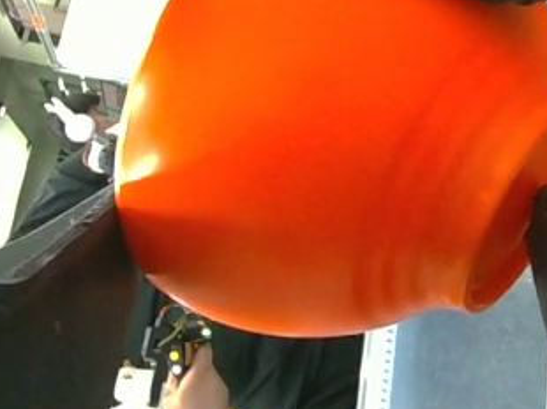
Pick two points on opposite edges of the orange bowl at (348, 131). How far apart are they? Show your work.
True size ~ 7.7 cm
Opposite edges: (132, 81), (530, 212)
Apparent size = sqrt((530 - 132)**2 + (212 - 81)**2) = 419 px
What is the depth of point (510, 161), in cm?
11.7
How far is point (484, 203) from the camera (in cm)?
11.7
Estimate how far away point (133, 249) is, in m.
0.13
